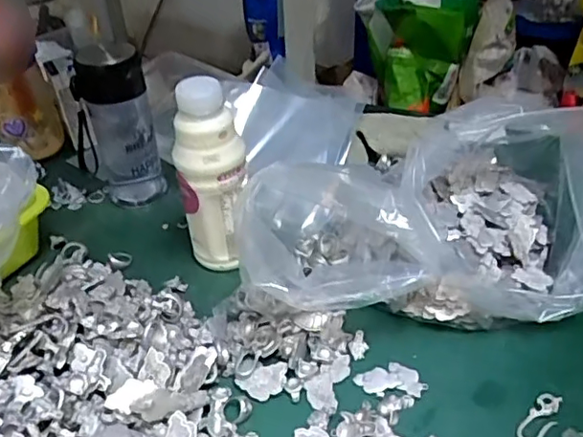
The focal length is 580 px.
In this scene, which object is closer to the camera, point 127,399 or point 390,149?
point 127,399

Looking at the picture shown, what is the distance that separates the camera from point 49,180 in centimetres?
75.8

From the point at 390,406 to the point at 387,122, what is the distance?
16.14 inches

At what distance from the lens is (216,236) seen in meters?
0.582

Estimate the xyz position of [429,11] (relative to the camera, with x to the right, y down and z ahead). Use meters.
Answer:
(0.384, -0.577, 1.606)

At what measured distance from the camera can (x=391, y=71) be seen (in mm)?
1816

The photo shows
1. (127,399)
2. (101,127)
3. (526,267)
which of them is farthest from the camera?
(101,127)

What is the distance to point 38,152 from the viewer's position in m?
0.776

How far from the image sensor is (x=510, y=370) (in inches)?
19.39

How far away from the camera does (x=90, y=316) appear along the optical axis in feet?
1.658

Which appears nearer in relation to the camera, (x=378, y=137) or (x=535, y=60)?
(x=378, y=137)

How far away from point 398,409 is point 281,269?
0.145 meters

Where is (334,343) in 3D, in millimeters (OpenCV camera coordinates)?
(38, 110, 515)

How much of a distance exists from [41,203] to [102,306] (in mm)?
162

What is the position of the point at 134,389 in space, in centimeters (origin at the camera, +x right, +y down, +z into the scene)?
(-11.7, 12.8, 44.3)

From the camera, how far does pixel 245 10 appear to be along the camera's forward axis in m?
2.215

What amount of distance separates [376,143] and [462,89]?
3.074 ft

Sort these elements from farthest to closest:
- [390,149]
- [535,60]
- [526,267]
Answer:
[535,60]
[390,149]
[526,267]

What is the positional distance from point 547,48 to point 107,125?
1420 millimetres

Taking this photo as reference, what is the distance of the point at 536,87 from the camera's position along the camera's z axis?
1720 mm

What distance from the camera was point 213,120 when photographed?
51.6cm

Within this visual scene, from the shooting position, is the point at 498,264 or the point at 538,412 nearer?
the point at 538,412

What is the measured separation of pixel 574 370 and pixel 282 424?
0.818ft
